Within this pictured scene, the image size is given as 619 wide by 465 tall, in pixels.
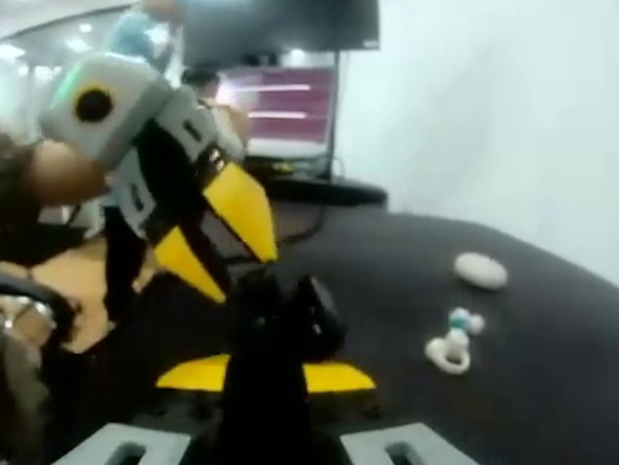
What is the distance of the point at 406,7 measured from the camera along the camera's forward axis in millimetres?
1067

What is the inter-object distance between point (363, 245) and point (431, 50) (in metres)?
1.002

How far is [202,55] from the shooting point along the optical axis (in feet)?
2.521

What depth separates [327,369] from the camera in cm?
9.5

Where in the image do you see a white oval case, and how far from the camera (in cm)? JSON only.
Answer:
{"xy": [481, 272], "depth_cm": 26.8}

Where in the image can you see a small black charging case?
[303,311]

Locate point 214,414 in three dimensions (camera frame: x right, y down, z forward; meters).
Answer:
(-0.024, 0.050, 0.067)

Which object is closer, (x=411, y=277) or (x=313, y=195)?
(x=411, y=277)

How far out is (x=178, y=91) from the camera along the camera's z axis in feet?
0.533

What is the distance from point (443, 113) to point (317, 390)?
109.4 cm

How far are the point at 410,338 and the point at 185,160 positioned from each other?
175 mm

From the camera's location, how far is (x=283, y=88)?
0.737 metres

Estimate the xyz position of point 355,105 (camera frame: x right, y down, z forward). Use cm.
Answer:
(32.4, -83.3, 184.4)

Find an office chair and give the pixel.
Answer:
(24,297)

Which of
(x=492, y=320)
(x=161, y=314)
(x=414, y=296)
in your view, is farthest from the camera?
(x=414, y=296)

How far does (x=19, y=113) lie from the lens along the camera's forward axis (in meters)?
1.993

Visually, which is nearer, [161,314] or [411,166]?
[161,314]

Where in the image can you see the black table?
(577,376)

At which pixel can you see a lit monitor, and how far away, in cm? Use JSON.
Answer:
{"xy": [296, 99], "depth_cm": 72.6}

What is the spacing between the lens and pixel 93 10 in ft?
6.137

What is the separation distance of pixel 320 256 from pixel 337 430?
25.8cm

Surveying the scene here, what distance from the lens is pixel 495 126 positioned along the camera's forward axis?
2.262ft
